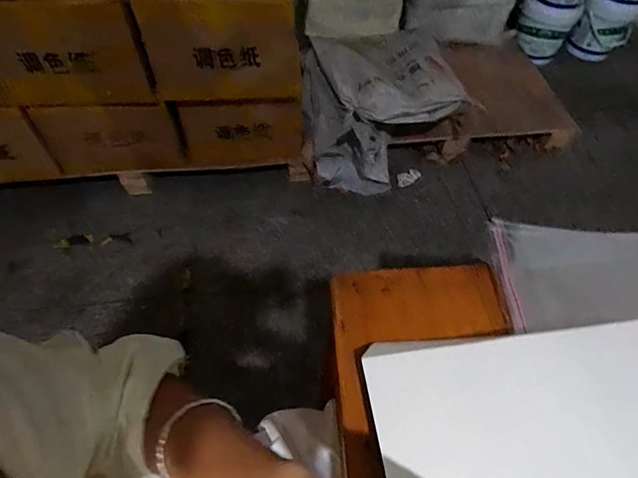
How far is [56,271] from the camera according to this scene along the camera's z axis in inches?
50.73

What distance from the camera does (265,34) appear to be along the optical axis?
1.09 meters

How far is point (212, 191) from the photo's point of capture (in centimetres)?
153.1

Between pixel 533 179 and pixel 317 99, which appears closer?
pixel 317 99

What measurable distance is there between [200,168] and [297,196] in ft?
1.16

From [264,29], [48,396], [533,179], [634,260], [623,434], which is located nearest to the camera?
[48,396]

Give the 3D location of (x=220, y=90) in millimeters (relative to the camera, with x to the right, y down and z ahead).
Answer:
(-289, -437, 1250)

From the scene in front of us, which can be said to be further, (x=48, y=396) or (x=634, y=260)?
(x=634, y=260)

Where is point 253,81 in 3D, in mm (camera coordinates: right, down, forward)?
(-194, -466, 1258)

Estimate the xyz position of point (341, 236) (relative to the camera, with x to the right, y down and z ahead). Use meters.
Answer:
(0.088, -0.009, 1.668)

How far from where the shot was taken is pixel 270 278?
1322mm

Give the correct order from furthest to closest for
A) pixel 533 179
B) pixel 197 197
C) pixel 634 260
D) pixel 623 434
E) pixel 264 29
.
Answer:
pixel 533 179
pixel 197 197
pixel 264 29
pixel 634 260
pixel 623 434

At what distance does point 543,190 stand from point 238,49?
138.6 cm

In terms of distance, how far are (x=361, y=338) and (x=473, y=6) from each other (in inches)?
73.66

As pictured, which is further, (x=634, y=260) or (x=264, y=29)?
(x=264, y=29)

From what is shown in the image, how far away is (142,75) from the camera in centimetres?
108.8

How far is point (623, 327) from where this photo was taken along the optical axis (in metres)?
0.38

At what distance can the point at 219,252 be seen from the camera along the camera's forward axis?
1487 mm

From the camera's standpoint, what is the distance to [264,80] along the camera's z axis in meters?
1.26

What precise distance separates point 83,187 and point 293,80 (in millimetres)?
795

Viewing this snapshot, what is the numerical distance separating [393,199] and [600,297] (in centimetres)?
112.8

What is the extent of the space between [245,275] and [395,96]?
74.1 centimetres

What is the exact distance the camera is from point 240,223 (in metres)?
1.61
